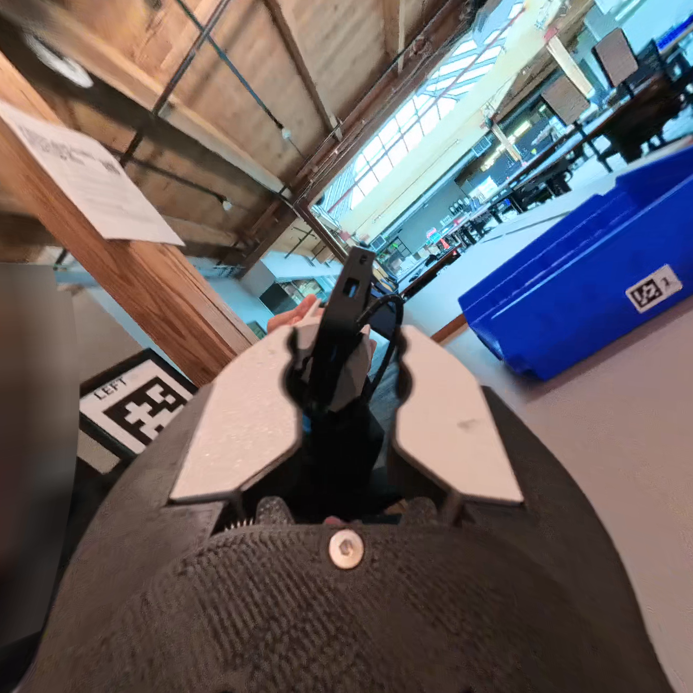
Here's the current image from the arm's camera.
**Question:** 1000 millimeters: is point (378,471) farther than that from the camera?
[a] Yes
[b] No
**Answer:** b

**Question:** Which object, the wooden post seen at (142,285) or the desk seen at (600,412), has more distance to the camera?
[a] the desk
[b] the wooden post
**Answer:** b

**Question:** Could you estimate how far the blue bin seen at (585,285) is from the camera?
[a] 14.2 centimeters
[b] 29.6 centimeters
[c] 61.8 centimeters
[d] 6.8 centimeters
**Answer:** b

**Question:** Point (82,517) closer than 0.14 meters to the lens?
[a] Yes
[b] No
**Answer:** b

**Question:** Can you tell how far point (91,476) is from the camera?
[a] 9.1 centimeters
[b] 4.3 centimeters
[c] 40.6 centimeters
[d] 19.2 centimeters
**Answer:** c

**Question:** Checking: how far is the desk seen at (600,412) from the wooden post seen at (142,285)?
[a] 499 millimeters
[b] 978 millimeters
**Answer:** b

